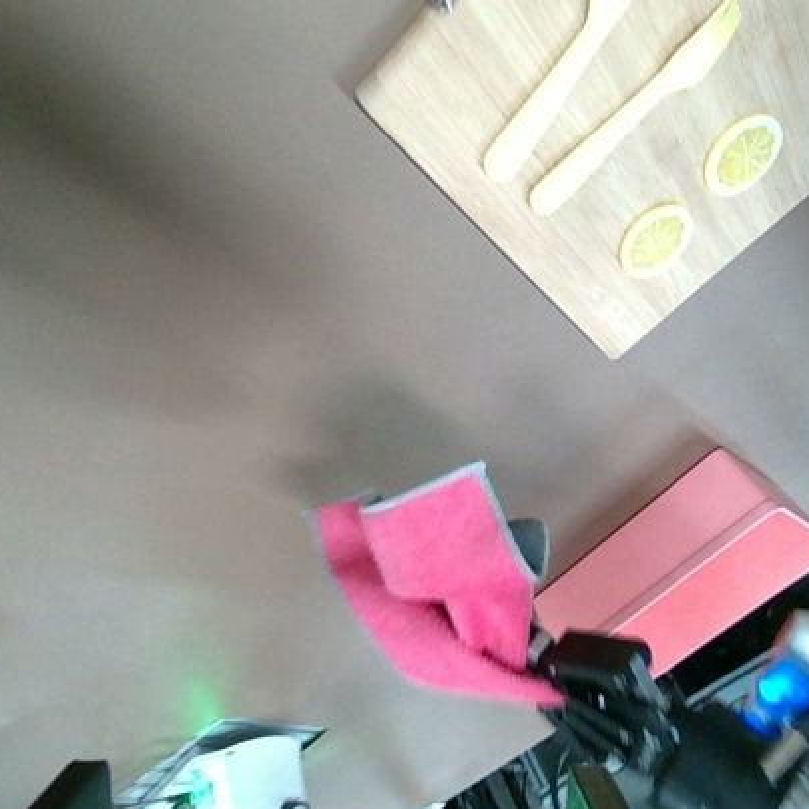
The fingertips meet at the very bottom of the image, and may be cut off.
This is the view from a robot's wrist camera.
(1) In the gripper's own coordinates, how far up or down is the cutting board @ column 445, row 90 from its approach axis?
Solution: up 0.259 m
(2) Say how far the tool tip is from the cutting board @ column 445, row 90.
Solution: 0.390 m
